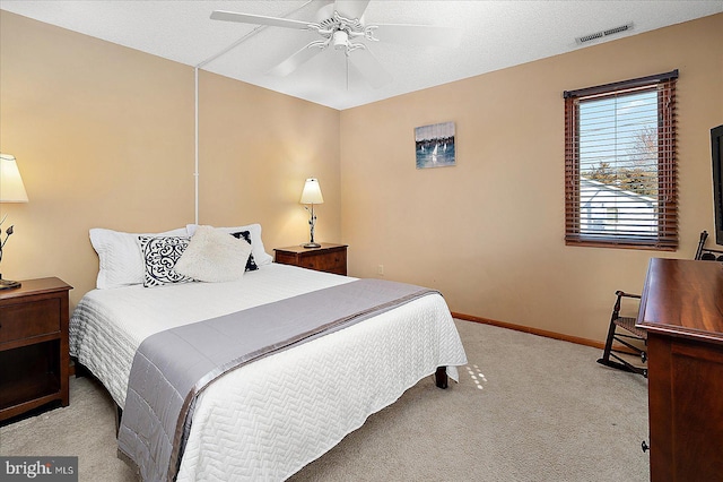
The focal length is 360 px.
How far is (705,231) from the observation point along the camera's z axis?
104 inches

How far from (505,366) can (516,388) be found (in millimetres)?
355

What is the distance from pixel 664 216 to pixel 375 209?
285cm

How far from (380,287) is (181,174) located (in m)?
2.18

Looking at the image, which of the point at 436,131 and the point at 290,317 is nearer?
the point at 290,317

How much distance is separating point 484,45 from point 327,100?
6.70 feet

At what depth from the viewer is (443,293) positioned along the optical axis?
13.5 ft

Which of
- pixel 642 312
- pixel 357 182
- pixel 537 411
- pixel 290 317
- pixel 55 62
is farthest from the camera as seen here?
pixel 357 182

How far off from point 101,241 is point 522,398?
10.4 feet

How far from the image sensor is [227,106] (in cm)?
362

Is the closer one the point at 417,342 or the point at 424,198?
the point at 417,342

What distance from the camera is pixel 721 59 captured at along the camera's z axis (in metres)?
2.57

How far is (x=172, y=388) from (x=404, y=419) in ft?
4.32

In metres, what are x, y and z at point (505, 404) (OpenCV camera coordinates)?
(0.89, 1.01, 2.25)

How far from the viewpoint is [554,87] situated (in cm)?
326

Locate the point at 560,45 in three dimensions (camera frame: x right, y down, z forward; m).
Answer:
(1.67, -1.63, 3.04)

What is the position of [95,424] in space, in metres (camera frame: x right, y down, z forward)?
(-1.51, 1.04, 2.06)

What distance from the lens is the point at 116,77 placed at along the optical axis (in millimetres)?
2887

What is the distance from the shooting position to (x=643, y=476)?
163 centimetres

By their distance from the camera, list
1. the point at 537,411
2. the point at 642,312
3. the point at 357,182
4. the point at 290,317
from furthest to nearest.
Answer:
the point at 357,182 → the point at 537,411 → the point at 290,317 → the point at 642,312

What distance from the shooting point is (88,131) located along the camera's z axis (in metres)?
2.76

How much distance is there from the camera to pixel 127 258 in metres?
2.68

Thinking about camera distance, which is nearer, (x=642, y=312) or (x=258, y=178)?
(x=642, y=312)
